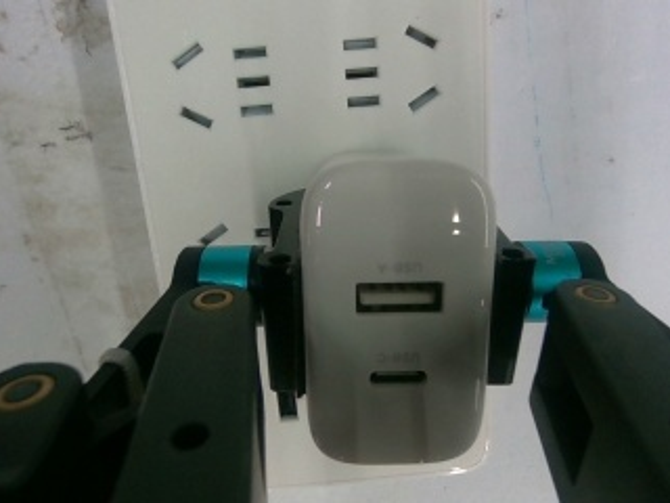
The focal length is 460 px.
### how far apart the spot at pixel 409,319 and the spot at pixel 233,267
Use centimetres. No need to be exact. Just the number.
4

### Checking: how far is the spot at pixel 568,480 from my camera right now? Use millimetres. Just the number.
69

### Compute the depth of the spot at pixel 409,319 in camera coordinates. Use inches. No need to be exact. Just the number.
3

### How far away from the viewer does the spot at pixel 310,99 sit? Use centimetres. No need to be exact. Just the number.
11

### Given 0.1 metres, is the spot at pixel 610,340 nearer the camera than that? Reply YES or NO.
YES.

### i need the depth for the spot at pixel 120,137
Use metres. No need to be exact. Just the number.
0.14

